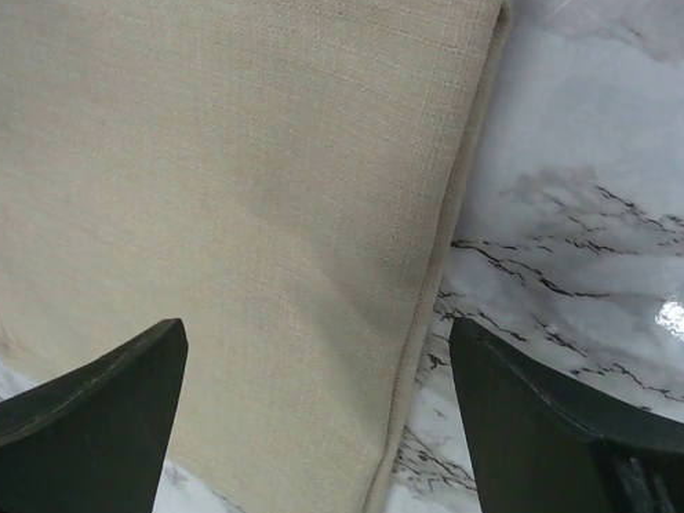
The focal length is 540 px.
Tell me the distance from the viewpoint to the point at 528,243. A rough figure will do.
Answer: 15 cm
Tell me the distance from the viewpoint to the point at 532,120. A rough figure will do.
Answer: 14 cm
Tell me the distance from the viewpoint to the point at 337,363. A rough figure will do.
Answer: 20 cm
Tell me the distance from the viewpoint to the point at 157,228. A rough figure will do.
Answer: 21 cm
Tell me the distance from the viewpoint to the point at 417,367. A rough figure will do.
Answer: 18 cm
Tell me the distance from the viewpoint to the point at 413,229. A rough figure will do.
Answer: 16 cm
